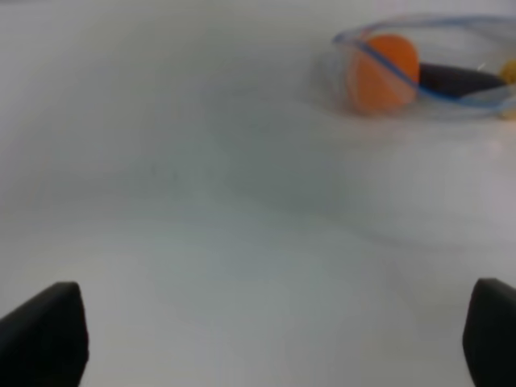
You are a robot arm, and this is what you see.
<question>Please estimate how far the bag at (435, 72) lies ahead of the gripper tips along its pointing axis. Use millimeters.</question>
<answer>407 millimeters</answer>
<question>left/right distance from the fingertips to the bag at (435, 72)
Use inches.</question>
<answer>right: 7 inches</answer>
